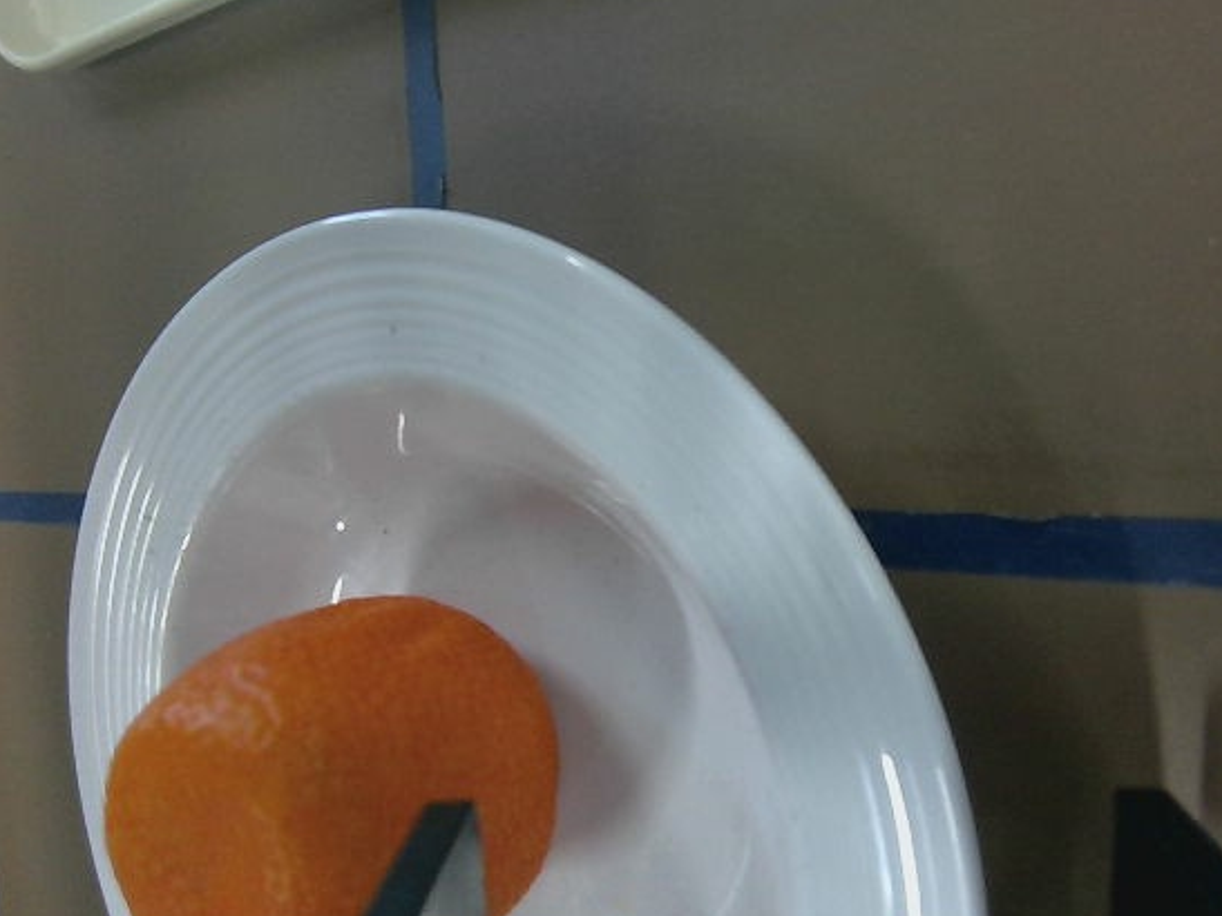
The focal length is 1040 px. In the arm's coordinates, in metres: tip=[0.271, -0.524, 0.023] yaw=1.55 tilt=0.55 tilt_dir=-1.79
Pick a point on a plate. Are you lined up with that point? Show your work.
Plate: at (407, 401)
Where the gripper would land: (789, 818)
Offset right in the picture ~ -0.076 m
Offset up in the picture ~ 0.066 m
Picture right, in the arm's axes = (cos(yaw), sin(yaw)) = (cos(1.55), sin(1.55)) = (0.021, 1.000)
Picture up, in the arm's axes = (-sin(yaw), cos(yaw)) = (-1.000, 0.021)
Move = offset right * picture right + offset up * picture up = -0.076 * (0.021, 1.000) + 0.066 * (-1.000, 0.021) = (-0.068, -0.075) m
Target = tip + move = (0.271, -0.524) + (-0.068, -0.075) = (0.203, -0.599) m
Length of the move = sqrt((-0.068)**2 + (-0.075)**2) = 0.101 m
Lined up (within 0.02 m)? 0.101 >= 0.02, so no
